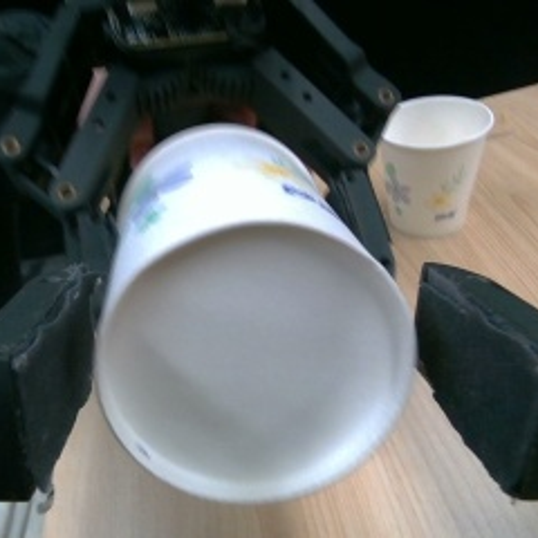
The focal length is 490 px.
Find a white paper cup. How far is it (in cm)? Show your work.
Pixel: (258, 281)
Endpoints: (108, 422), (350, 233)
Span in the image = √((350 - 108)² + (422 - 233)²) = 307 px
True span ≈ 6.3 cm
Depth = focal length · true span / span in the image = 490 · 6.3 / 307 = 10.1 cm
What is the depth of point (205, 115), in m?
0.164
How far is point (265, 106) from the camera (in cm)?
15.7
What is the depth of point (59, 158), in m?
0.148
